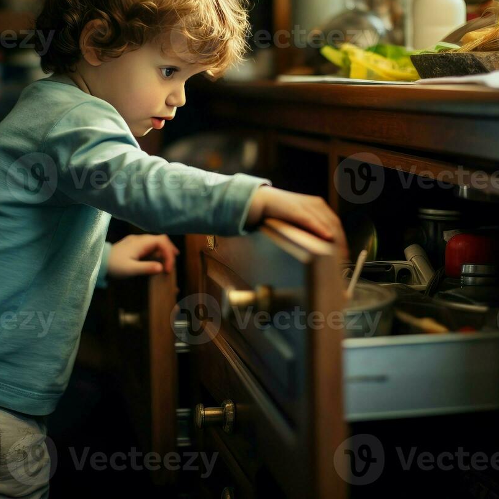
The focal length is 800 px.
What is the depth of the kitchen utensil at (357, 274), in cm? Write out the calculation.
Edge pixels: (365, 249), (347, 298)
Physical size ≈ 4.8 cm
Apparent size = √((365 - 347)² + (298 - 249)²) = 52 px
Distance from the camera = focal length × physical size / apparent size = 800 × 4.8 / 52 = 73.8 cm
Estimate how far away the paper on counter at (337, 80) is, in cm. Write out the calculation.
Edge pixels: (276, 78), (414, 81)
Physical size ≈ 21.2 cm
Apparent size = √((414 - 276)² + (81 - 78)²) = 138 px
Distance from the camera = focal length × physical size / apparent size = 800 × 21.2 / 138 = 122.9 cm
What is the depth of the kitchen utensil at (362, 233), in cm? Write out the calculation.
Edge pixels: (357, 210), (367, 261)
Physical size ≈ 7.3 cm
Apparent size = √((367 - 357)² + (261 - 210)²) = 52 px
Distance from the camera = focal length × physical size / apparent size = 800 × 7.3 / 52 = 112.3 cm
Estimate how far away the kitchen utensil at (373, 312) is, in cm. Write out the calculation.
Edge pixels: (364, 280), (364, 337)
Physical size ≈ 5.1 cm
Apparent size = 337 - 280 = 57 px
Distance from the camera = focal length × physical size / apparent size = 800 × 5.1 / 57 = 71.6 cm
